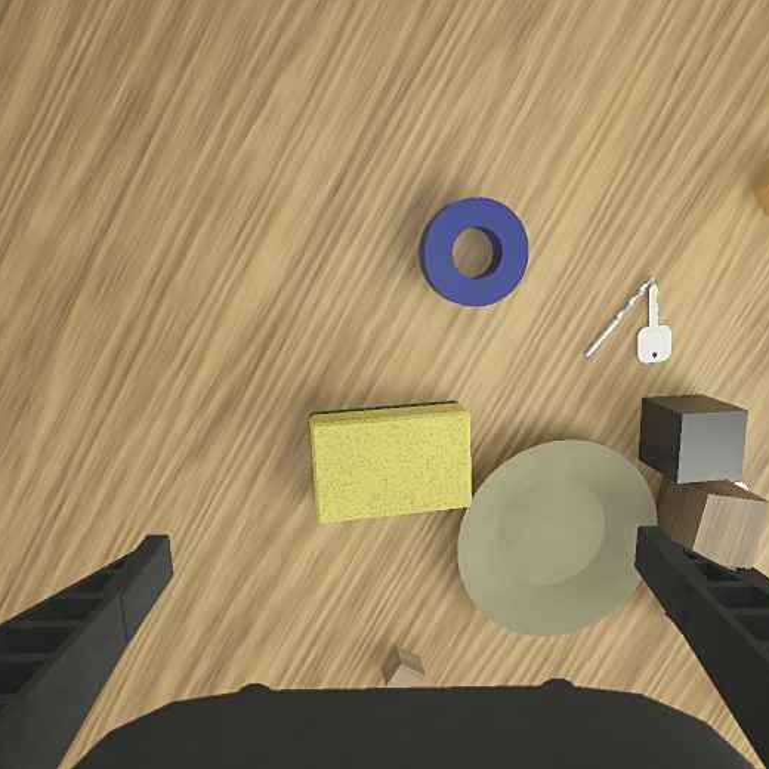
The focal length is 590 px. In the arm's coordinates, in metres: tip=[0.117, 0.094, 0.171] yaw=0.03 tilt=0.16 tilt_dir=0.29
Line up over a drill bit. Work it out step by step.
Drill bit: at (617, 318)
Spot straight below the gripper: (338, 361)
Error right in the picture ≈ 0.191 m
Error up in the picture ≈ 0.022 m
Picture right, in the arm's axes = (cos(yaw), sin(yaw)) = (cos(0.03), sin(0.03)) = (1.000, 0.030)
Picture up, in the arm's axes = (-sin(yaw), cos(yaw)) = (-0.030, 1.000)
Move = error right × picture right + error up × picture up = 0.191 × (1.000, 0.030) + 0.022 × (-0.030, 1.000) = (0.190, 0.028) m
Target = tip + move = (0.117, 0.094) + (0.190, 0.028) = (0.307, 0.122) m
Distance to move = √(0.190² + 0.028²) = 0.192 m
Lined up before moving (within 0.02 m)? 0.192 ≥ 0.02, so no
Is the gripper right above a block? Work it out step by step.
Block: at (402, 669)
Spot straight below the gripper: (338, 361)
Error right in the picture ≈ 0.036 m
Error up in the picture ≈ -0.214 m
Picture right, in the arm's axes = (cos(yaw), sin(yaw)) = (cos(0.03), sin(0.03)) = (1.000, 0.030)
Picture up, in the arm's axes = (-sin(yaw), cos(yaw)) = (-0.030, 1.000)
Move = error right × picture right + error up × picture up = 0.036 × (1.000, 0.030) + (-0.214) × (-0.030, 1.000) = (0.042, -0.213) m
Target = tip + move = (0.117, 0.094) + (0.042, -0.213) = (0.159, -0.119) m
Distance to move = √(0.042² + (-0.213)²) = 0.217 m
Lined up (within 0.02 m)? 0.217 ≥ 0.02, so no
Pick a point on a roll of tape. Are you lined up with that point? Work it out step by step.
Roll of tape: at (503, 252)
Spot straight below the gripper: (338, 361)
Error right in the picture ≈ 0.103 m
Error up in the picture ≈ 0.068 m
Picture right, in the arm's axes = (cos(yaw), sin(yaw)) = (cos(0.03), sin(0.03)) = (1.000, 0.030)
Picture up, in the arm's axes = (-sin(yaw), cos(yaw)) = (-0.030, 1.000)
Move = error right × picture right + error up × picture up = 0.103 × (1.000, 0.030) + 0.068 × (-0.030, 1.000) = (0.101, 0.071) m
Target = tip + move = (0.117, 0.094) + (0.101, 0.071) = (0.218, 0.165) m
Distance to move = √(0.101² + 0.071²) = 0.123 m
Lined up (within 0.02 m)? 0.123 ≥ 0.02, so no
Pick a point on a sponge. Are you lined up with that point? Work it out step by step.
Sponge: at (391, 460)
Spot straight below the gripper: (338, 361)
Error right in the picture ≈ 0.028 m
Error up in the picture ≈ -0.059 m
Picture right, in the arm's axes = (cos(yaw), sin(yaw)) = (cos(0.03), sin(0.03)) = (1.000, 0.030)
Picture up, in the arm's axes = (-sin(yaw), cos(yaw)) = (-0.030, 1.000)
Move = error right × picture right + error up × picture up = 0.028 × (1.000, 0.030) + (-0.059) × (-0.030, 1.000) = (0.030, -0.058) m
Target = tip + move = (0.117, 0.094) + (0.030, -0.058) = (0.147, 0.036) m
Distance to move = √(0.030² + (-0.058)²) = 0.065 m
Lined up (within 0.02 m)? 0.065 ≥ 0.02, so no
